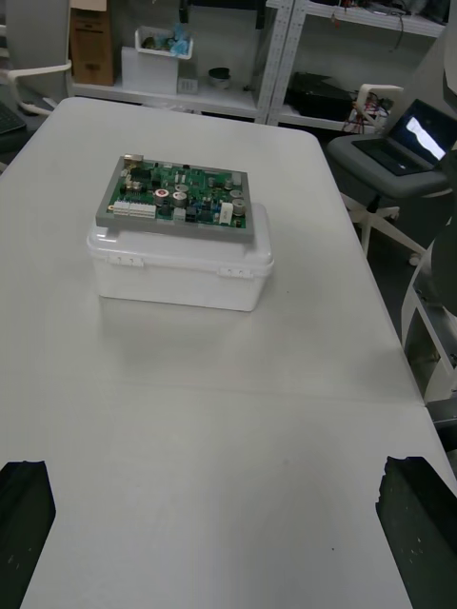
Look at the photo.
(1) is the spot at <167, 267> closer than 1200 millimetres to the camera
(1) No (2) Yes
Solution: 2
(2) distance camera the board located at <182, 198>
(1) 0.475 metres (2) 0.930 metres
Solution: 1
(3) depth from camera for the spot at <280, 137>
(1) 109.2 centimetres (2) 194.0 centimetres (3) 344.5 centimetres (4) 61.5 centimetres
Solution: 1
